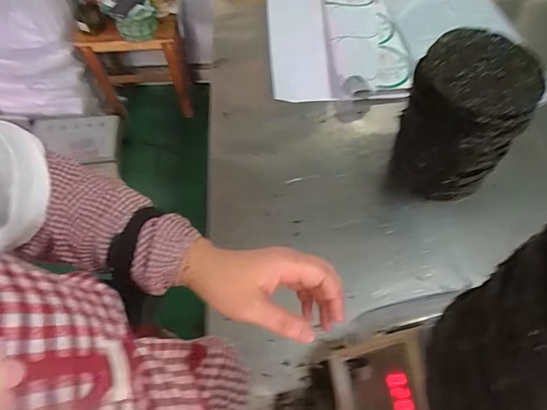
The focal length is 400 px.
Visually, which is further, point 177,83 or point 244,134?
point 177,83

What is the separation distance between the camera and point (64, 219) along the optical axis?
39.5cm

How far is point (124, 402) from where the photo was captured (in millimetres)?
284

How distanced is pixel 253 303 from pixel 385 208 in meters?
0.55

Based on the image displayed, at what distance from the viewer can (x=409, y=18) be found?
4.098 feet

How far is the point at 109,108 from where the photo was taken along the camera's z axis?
1.70 meters

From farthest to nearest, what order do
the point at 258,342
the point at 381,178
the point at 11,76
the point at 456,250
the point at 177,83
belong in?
the point at 177,83 > the point at 11,76 > the point at 381,178 > the point at 456,250 > the point at 258,342

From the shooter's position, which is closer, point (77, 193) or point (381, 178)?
point (77, 193)

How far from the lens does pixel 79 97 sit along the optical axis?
164.5 centimetres

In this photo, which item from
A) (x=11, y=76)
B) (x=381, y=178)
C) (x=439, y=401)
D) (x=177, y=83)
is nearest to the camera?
(x=439, y=401)

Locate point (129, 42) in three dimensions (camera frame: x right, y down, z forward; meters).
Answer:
(-0.513, -0.594, 1.461)

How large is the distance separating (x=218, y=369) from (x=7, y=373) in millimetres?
356

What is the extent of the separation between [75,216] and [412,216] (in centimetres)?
63.9

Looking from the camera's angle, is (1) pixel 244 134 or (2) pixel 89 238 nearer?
(2) pixel 89 238

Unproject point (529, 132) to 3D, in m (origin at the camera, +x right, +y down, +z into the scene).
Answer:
(0.912, -0.260, 1.330)

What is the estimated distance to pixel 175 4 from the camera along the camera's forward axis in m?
1.48

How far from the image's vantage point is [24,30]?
143.1 centimetres

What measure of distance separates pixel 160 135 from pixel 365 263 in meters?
1.20

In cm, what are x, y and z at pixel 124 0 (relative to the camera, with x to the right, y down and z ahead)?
(-53.1, -74.1, 144.2)

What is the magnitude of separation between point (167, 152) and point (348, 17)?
0.94m

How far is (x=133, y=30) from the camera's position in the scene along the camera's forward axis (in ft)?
4.58

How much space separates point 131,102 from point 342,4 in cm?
111.6

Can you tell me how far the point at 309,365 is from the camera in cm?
69.1
